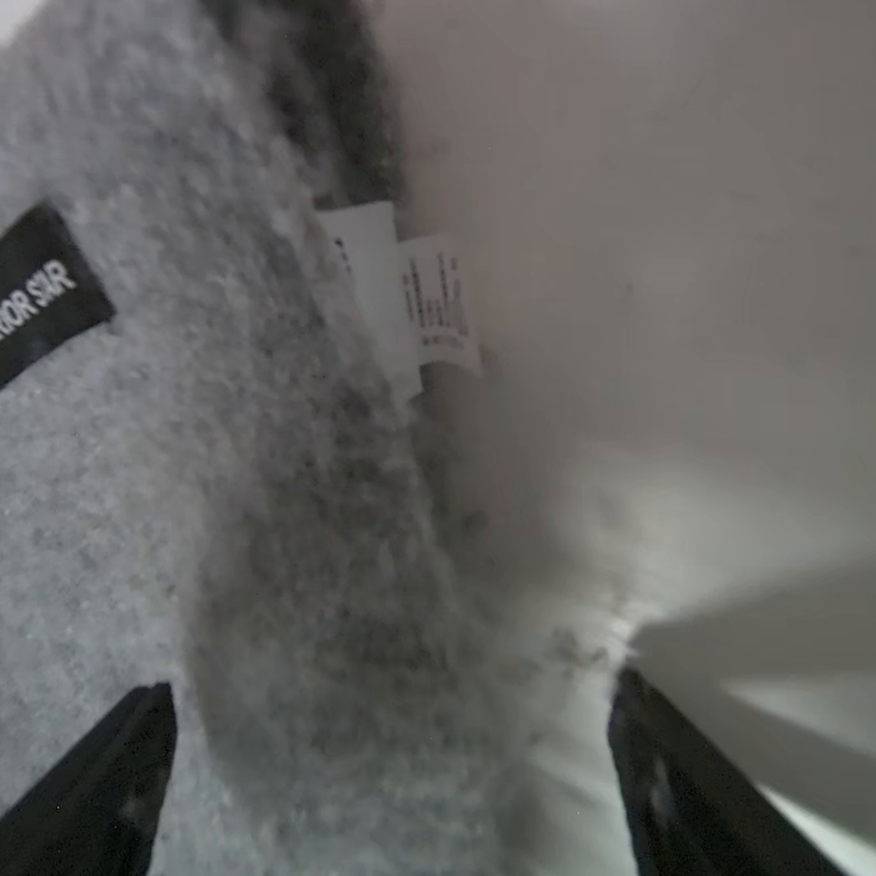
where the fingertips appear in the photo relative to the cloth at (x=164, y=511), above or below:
below
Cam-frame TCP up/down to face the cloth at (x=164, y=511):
up
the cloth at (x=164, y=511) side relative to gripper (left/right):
left
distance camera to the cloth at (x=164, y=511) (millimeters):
100
